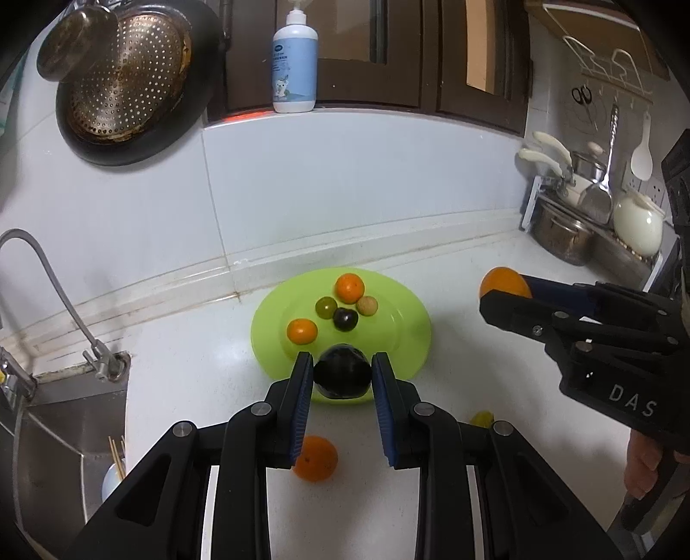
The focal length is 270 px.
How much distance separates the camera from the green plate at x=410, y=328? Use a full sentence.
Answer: The distance between the lens and the green plate at x=410, y=328 is 313 mm.
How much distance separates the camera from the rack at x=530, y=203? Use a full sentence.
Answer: The distance between the lens and the rack at x=530, y=203 is 525 mm.
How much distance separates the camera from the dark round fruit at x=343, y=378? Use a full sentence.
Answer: The distance between the lens and the dark round fruit at x=343, y=378 is 112 mm.
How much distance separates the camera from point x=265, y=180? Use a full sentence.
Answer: The distance between the lens and point x=265, y=180 is 311 mm.
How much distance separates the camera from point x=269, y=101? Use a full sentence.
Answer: The distance between the lens and point x=269, y=101 is 294 mm.
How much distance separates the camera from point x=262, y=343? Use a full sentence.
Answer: The distance between the lens and point x=262, y=343 is 287 mm.
